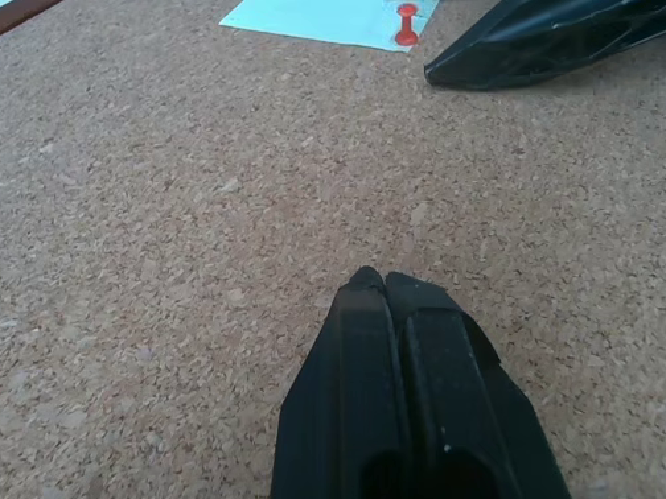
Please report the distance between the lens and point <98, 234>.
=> I'd estimate 127 mm.
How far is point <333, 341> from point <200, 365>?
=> 35 mm
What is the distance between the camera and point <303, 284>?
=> Around 112 mm.
